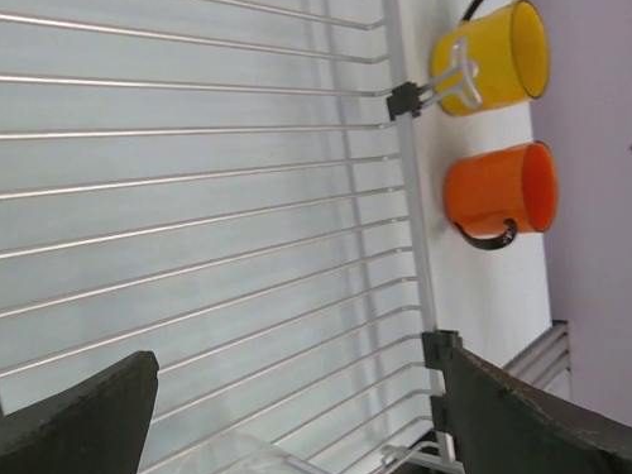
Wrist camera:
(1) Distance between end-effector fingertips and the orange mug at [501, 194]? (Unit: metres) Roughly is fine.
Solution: About 0.39 metres straight-line.
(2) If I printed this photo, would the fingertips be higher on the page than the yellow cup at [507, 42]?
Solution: No.
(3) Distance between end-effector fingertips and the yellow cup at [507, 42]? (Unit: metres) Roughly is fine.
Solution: About 0.41 metres straight-line.
